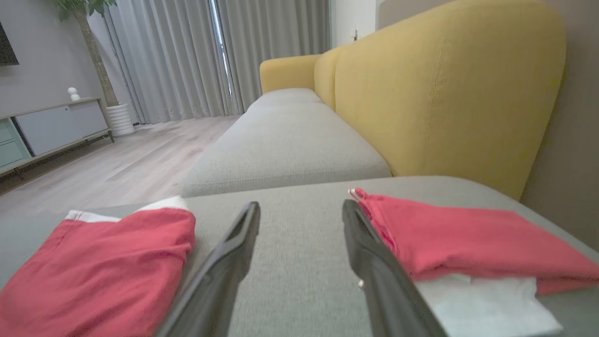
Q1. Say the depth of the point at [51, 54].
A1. Maybe 90.1 in.

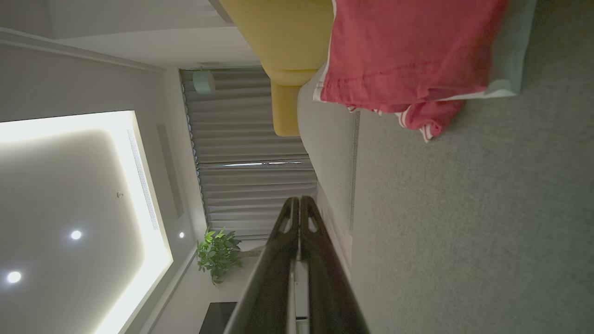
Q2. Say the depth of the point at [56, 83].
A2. Maybe 69.5 in.

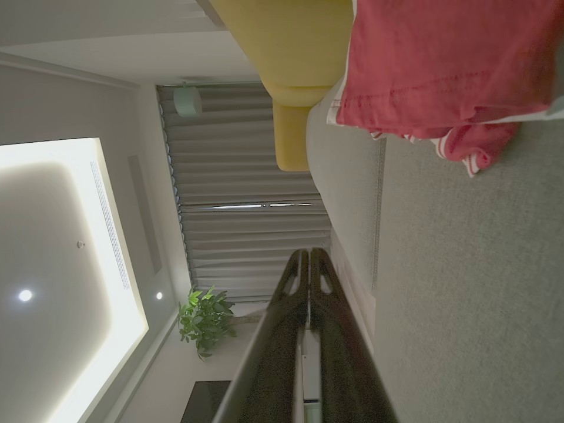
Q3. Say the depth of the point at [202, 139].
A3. Maybe 144.3 in.

